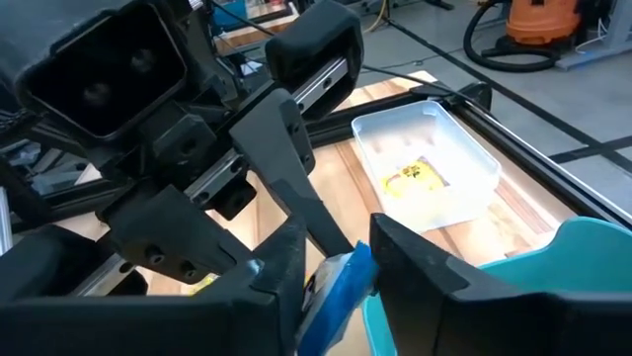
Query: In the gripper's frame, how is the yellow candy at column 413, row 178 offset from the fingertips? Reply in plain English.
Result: Shift 11.7 cm to the right, 9.4 cm down and 29.9 cm forward.
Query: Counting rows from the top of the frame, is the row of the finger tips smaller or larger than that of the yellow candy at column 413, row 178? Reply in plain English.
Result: The row number is larger for the finger tips.
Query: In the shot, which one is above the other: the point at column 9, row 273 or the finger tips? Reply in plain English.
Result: In the shot, the finger tips are above the point at column 9, row 273.
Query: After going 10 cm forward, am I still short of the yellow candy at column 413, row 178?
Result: yes
